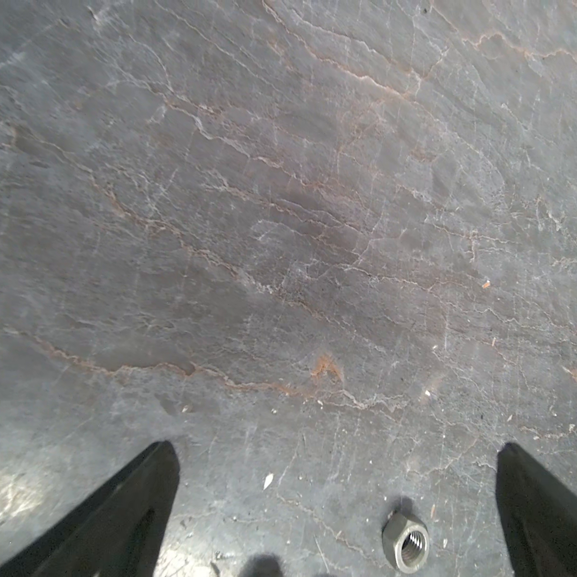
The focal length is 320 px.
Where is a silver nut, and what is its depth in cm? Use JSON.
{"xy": [404, 535], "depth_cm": 17.6}
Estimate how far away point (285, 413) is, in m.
0.168
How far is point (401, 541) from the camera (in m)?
0.175
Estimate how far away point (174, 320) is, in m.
0.150
